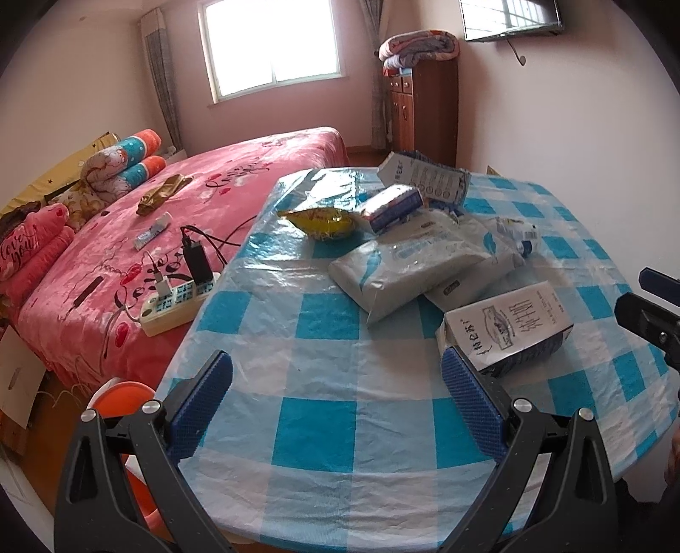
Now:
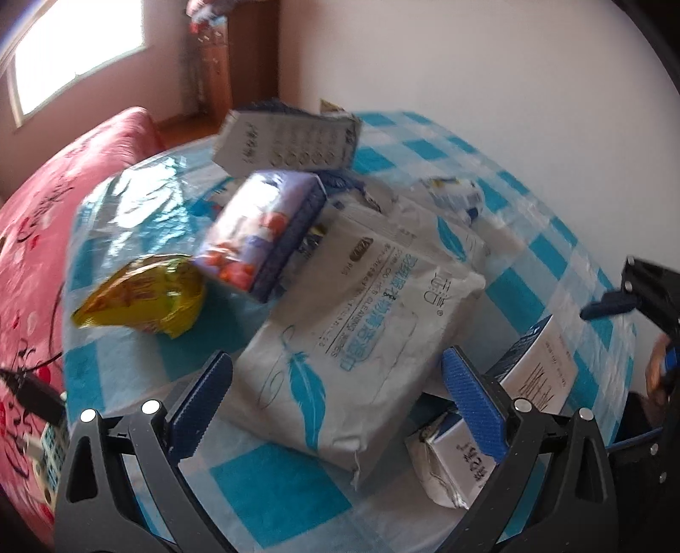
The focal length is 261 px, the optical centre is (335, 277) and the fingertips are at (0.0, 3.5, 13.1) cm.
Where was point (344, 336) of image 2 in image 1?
[400, 249]
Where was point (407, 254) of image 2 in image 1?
[448, 232]
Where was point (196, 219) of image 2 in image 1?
[359, 205]
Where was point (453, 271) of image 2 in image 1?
[472, 246]
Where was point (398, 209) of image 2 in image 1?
[467, 223]
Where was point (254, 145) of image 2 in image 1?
[400, 173]
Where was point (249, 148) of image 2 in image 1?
[397, 174]
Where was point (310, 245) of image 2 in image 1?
[406, 219]
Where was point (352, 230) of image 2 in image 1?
[428, 218]
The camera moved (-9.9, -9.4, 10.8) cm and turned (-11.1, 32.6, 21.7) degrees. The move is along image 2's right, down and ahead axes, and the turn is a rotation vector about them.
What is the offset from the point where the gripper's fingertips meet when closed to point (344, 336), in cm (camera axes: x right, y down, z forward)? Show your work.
Match in image 1: (400, 249)
Lens distortion: small
With the camera's turn undone = (400, 249) rotated by (11.1, -32.6, -21.7) degrees = (222, 200)
Shift in y = 200 − 336 = -136 px
Pixels from centre = 200 − 277 = -77 px
Depth = (focal length × move down − pixels from centre × move ahead) ÷ shift = (261 × (-9.4) − (-77) × 10.8) ÷ (-136) = (-2453.4 − (-831.6)) ÷ (-136) = -1621.8 ÷ (-136) = 11.9 cm
Right of the camera = (x − centre x) × depth ÷ focal length = (344 − 335) × 11.9 ÷ 261 = 0.4 cm
Down from the camera = (y − centre y) × depth ÷ focal length = (336 − 277) × 11.9 ÷ 261 = 2.7 cm
Offset = (right, down, depth) − fingertips = (0.4, 2.7, 11.9) − (0.0, 3.5, 13.1) = (0.4, -0.8, -1.2) cm
Is that point where the fingertips would close? maybe
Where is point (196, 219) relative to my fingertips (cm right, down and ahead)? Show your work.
Match in image 1: (359, 205)
Lens distortion: significant, but it mostly cancels in the depth
With the camera's turn undone = (359, 205) rotated by (11.1, -32.6, -21.7) degrees = (148, 158)
Shift in y = 158 − 219 = -61 px
Pixels from centre = 158 − 277 = -119 px
Depth = (focal length × move down − pixels from centre × move ahead) ÷ shift = (261 × (-9.4) − (-119) × 10.8) ÷ (-61) = (-2453.4 − (-1285.2)) ÷ (-61) = -1168.2 ÷ (-61) = 19.2 cm
Right of the camera ≈ -11.5 cm
Down from the camera ≈ -4.9 cm
Offset = (right, down, depth) − fingertips = (-11.5, -4.9, 19.2) − (0.0, 3.5, 13.1) = (-11.5, -8.4, 6.1) cm
Is that point where the fingertips would close? no
